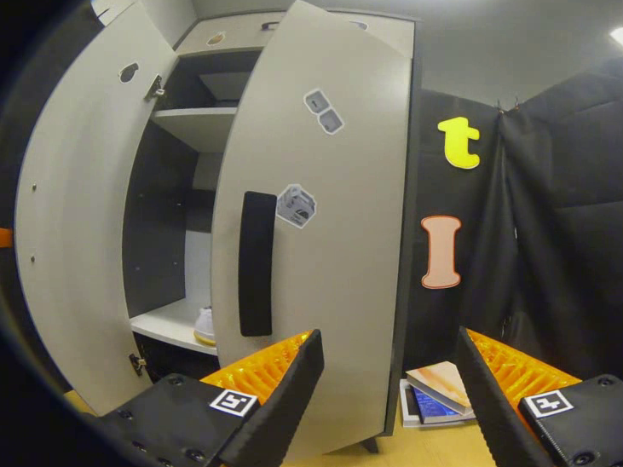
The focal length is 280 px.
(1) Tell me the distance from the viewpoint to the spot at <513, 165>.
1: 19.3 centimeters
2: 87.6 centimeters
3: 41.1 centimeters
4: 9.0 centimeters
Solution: 2
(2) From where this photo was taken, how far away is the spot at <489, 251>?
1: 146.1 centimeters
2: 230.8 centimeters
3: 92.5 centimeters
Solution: 3
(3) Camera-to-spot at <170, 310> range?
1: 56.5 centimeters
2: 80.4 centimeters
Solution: 1
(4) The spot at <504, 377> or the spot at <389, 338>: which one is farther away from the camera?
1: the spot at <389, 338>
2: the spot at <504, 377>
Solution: 1
